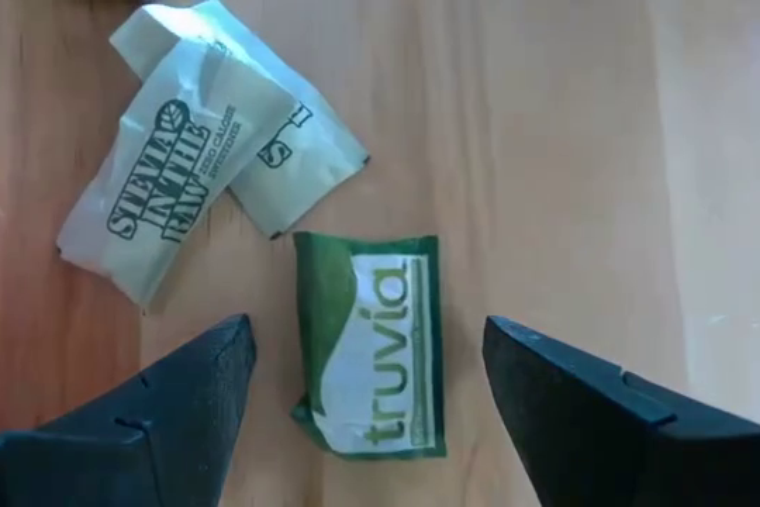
Prompt: If you pan a magnifier upward starting at the photo's bottom edge, which of the green sachet at (368, 410) or the white sachet at (207, 111) does it pass over first?
A: the white sachet
B: the green sachet
Response: B: the green sachet

Prompt: After the white sachet at (207, 111) and the green sachet at (368, 410) trade places, the green sachet at (368, 410) ends up on which side of where it started in the image, right or left?
A: left
B: right
Response: A: left

Prompt: Would a gripper moving from the green sachet at (368, 410) to the white sachet at (207, 111) need to go leftward in the frame?
A: no
B: yes
Response: B: yes

